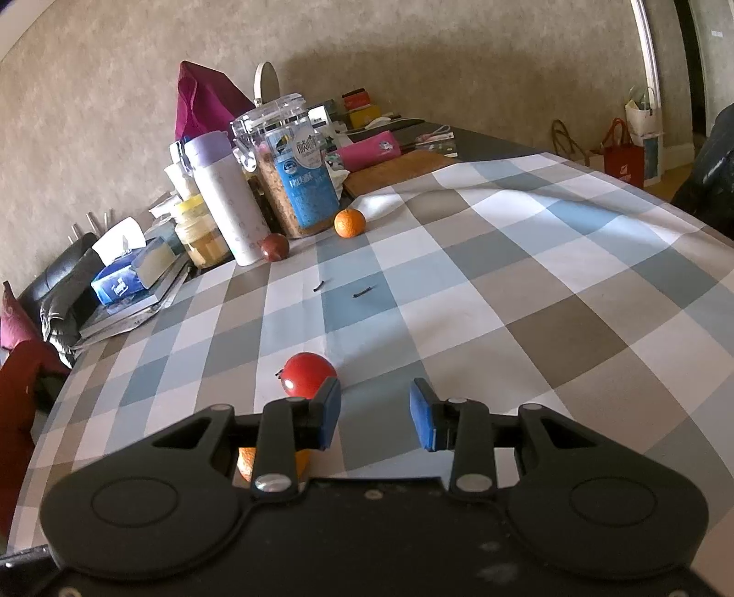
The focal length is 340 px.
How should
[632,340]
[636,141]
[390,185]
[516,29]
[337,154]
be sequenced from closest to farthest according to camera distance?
[632,340], [390,185], [337,154], [516,29], [636,141]

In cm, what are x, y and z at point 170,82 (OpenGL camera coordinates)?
(-93.3, 99.0, -110.7)

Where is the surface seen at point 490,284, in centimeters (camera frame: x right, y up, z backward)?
(9.4, 1.3, -27.0)

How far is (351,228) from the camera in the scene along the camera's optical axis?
16.04 inches

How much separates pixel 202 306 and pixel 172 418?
0.613ft

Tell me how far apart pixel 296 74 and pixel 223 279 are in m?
1.245

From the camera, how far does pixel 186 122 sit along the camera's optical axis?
694mm

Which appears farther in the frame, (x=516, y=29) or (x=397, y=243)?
(x=516, y=29)

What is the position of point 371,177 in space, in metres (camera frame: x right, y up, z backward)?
(-0.007, 0.205, -0.547)

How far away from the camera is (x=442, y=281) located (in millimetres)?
293

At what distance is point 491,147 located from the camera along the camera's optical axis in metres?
0.574

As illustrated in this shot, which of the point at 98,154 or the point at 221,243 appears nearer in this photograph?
the point at 221,243

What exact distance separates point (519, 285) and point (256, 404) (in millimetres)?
224

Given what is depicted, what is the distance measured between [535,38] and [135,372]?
81.18 inches

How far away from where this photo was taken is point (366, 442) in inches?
7.46

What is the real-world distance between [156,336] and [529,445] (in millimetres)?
452

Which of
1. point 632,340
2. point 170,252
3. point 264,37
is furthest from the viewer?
point 264,37

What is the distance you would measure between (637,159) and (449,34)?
1.355 m

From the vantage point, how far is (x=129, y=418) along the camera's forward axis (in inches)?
10.50

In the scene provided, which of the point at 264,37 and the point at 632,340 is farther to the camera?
the point at 264,37

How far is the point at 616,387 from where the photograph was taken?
159mm

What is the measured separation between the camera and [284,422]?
7.8 cm

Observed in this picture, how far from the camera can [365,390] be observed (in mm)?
223
